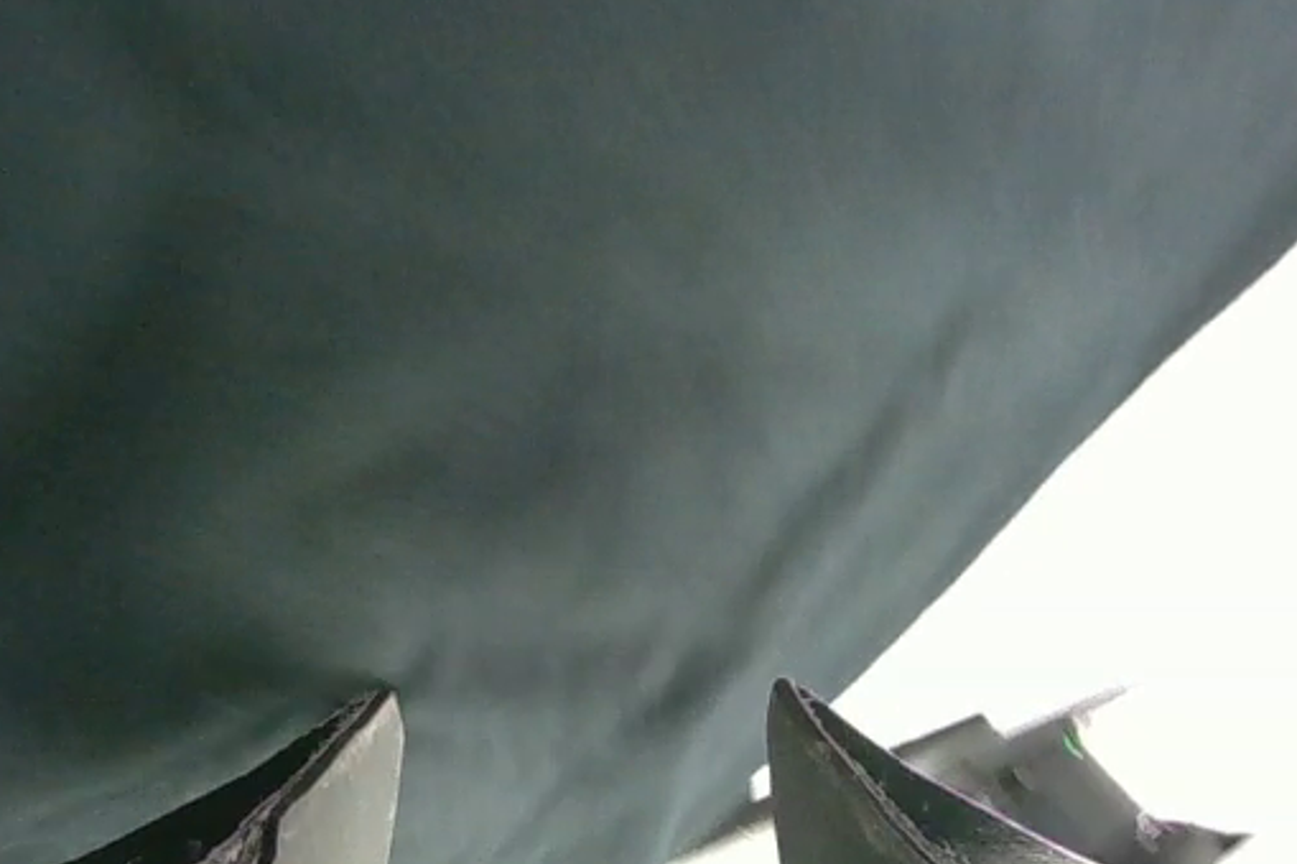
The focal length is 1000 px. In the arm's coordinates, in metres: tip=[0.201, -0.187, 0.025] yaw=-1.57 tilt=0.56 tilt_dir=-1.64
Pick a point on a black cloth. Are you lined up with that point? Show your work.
Black cloth: at (554, 352)
Where the gripper would land: (507, 609)
Error right in the image ≈ 0.010 m
Error up in the image ≈ 0.047 m
Image right, in the arm's axes = (cos(yaw), sin(yaw)) = (cos(-1.57), sin(-1.57)) = (0.001, -1.000)
Image up, in the arm's axes = (-sin(yaw), cos(yaw)) = (1.000, 0.001)
Move = error right × image right + error up × image up = 0.010 × (0.001, -1.000) + 0.047 × (1.000, 0.001) = (0.047, -0.010) m
Target = tip + move = (0.201, -0.187) + (0.047, -0.010) = (0.248, -0.197) m
Distance to move = √(0.047² + (-0.010)²) = 0.048 m
Lined up (within 0.02 m)? 0.048 ≥ 0.02, so no
